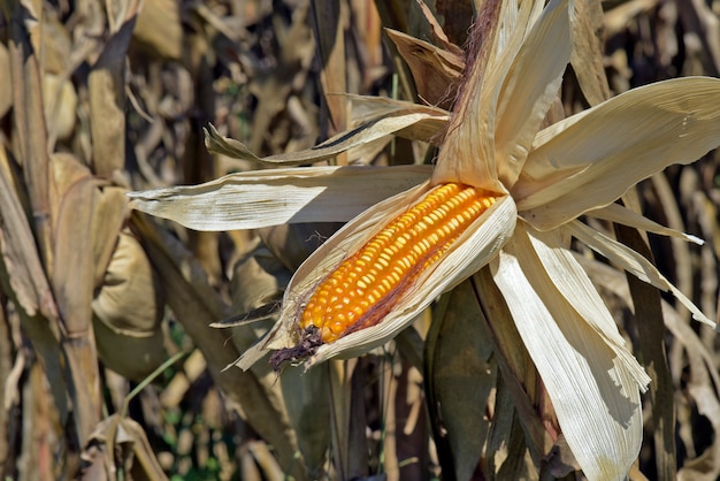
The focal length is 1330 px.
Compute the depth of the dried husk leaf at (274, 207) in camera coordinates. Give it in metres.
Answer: Estimated at 0.766 metres.
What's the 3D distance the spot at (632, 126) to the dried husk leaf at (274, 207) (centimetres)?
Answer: Somewhere around 20.6 centimetres.
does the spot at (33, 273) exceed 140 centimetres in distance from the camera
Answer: nope
